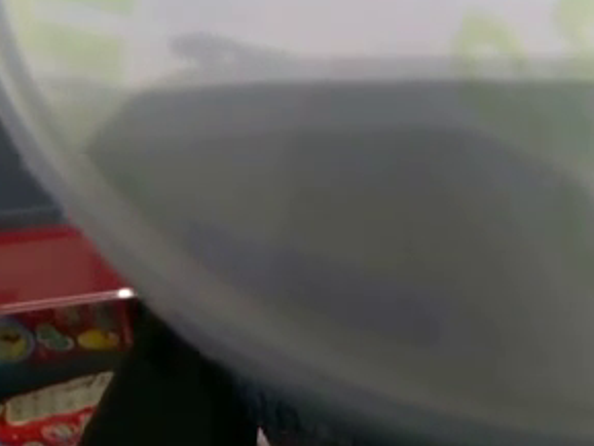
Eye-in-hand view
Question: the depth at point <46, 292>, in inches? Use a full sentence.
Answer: The camera is separated from point <46, 292> by 13 in.

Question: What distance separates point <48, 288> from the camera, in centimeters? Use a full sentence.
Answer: In this image, the depth of point <48, 288> is roughly 32 cm.

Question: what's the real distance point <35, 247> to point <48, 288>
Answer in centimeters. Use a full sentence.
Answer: distance from point <35, 247> to point <48, 288> is roughly 2 cm

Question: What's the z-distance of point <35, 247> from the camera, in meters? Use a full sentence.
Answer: Seen from the camera, point <35, 247> lies at a depth of 0.31 m.

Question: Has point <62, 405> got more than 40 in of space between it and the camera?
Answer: No.

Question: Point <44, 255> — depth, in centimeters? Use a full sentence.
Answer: The z-distance from the camera to point <44, 255> is 31 cm.

